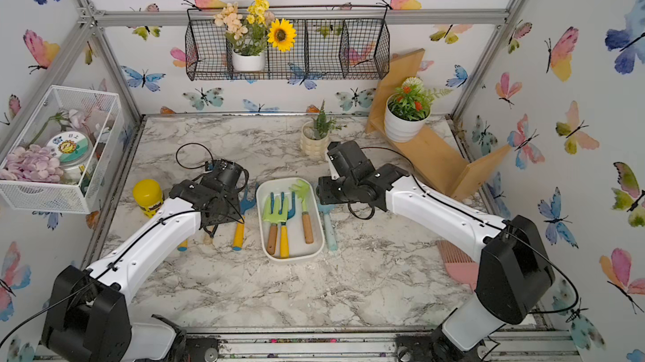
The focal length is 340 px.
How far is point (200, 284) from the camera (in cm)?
85.8
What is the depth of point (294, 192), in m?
1.005
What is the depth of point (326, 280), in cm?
86.5
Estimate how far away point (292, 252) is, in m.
0.905
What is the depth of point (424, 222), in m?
0.554
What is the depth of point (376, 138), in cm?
117.4
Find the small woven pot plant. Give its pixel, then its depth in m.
(314, 134), 1.044 m
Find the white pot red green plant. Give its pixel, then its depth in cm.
(407, 108), 94.5 cm
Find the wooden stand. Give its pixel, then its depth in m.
(433, 155), 1.037 m
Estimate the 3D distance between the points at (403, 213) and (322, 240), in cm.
32.3
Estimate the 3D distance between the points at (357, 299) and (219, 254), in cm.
37.7
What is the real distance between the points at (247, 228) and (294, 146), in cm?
33.8
